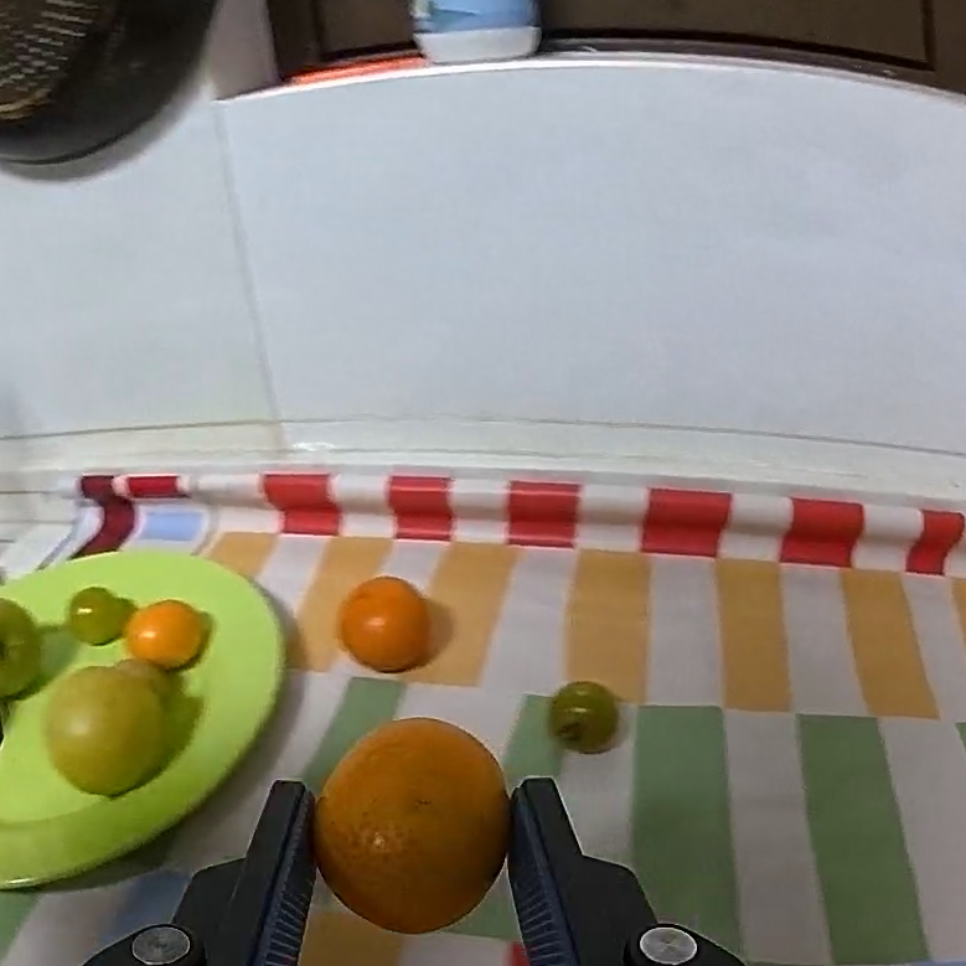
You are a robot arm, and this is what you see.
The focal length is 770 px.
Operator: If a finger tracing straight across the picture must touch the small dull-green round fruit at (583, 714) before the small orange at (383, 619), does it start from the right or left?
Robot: right
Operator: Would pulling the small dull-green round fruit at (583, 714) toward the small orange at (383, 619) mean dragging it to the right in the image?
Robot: no
